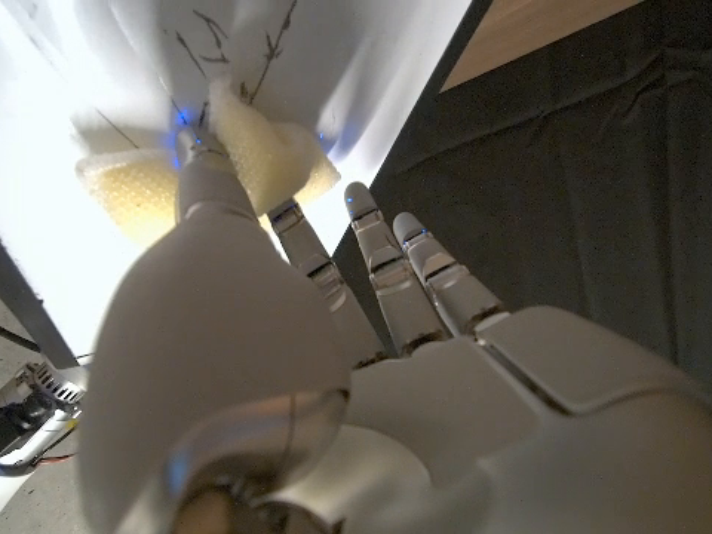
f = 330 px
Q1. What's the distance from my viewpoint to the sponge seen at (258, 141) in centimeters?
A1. 11.1 cm

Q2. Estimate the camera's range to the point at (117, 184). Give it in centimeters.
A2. 10.1 cm

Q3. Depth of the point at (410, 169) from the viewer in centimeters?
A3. 64.9 cm

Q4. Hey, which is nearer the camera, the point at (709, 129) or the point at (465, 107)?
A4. the point at (709, 129)

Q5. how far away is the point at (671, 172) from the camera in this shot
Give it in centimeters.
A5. 41.6 cm

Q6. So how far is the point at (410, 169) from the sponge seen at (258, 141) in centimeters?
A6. 56.9 cm

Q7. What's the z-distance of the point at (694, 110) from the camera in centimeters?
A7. 39.2 cm

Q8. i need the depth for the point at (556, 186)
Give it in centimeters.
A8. 49.4 cm

